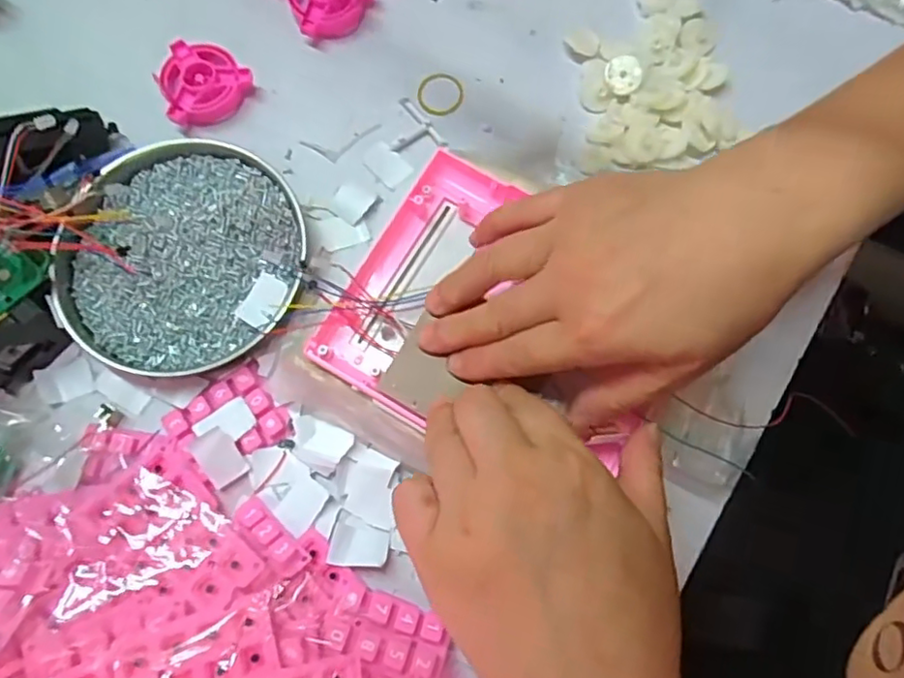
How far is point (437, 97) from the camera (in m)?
0.39
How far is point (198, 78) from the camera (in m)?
0.37
